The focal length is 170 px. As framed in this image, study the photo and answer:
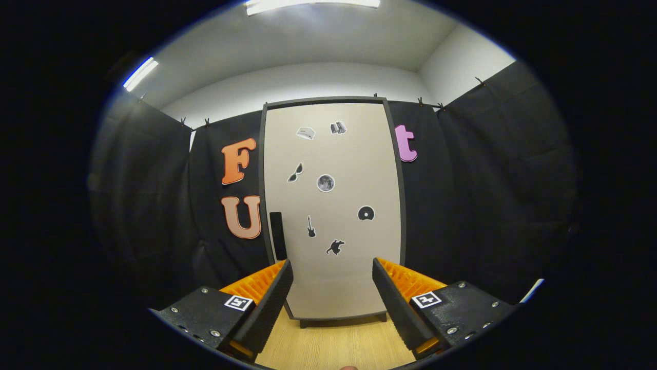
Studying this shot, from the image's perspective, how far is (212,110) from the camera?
105.9 cm

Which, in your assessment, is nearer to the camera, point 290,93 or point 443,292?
point 443,292

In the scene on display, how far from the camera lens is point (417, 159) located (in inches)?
36.51

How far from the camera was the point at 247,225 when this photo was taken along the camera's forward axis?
2.885 feet

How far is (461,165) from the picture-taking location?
796mm

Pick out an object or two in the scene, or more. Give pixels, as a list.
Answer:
- shoe cabinet [332,205]
- light wooden floor [333,344]
- black vertical handle [277,235]

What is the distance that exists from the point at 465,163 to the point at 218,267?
66.97 inches

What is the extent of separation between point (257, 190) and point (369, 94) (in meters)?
1.165

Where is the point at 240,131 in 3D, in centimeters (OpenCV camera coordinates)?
(-64.1, -47.1, 96.1)

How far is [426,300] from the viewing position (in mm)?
60

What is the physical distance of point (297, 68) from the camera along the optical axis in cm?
113.5

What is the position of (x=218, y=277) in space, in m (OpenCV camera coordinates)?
(-0.743, 0.638, 0.755)

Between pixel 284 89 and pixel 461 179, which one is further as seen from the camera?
pixel 284 89

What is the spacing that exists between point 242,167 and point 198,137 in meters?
0.557

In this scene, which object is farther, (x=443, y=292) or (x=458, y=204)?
(x=458, y=204)

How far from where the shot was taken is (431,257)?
0.872 m

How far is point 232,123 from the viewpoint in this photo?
0.968m

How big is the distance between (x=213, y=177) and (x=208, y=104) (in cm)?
100.4
